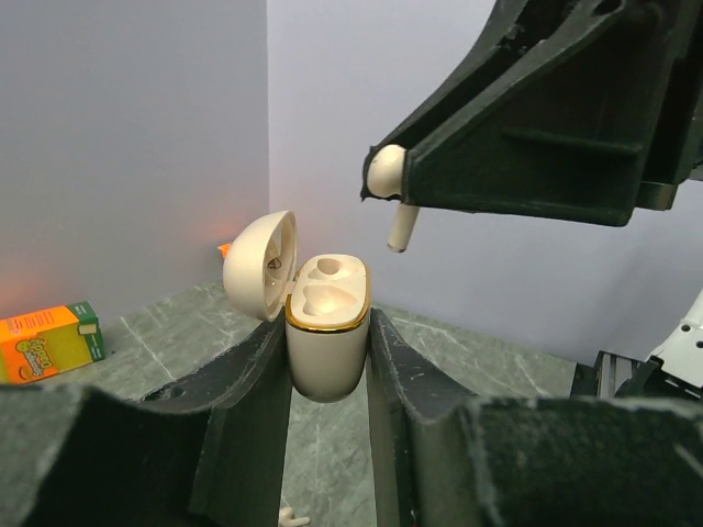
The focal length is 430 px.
the case at pixel <326, 329> distance from lens: 106 mm
range to pixel <522, 134>: 127 mm
extra camera distance pixel <305, 183> compared to the earbud at pixel <387, 171>: 795 mm
greater camera distance (pixel <314, 60>, pixel <268, 302>): Pixel <314, 60>
farther from viewpoint pixel <498, 152> vs pixel <214, 159>: Pixel <214, 159>
